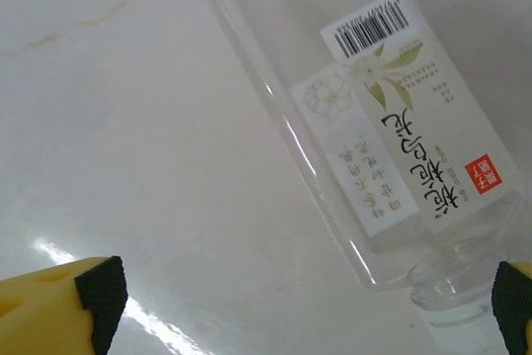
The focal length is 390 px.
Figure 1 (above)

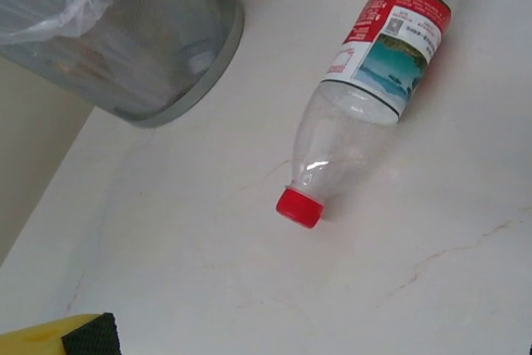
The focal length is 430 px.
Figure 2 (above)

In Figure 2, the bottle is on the right.
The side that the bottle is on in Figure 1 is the right.
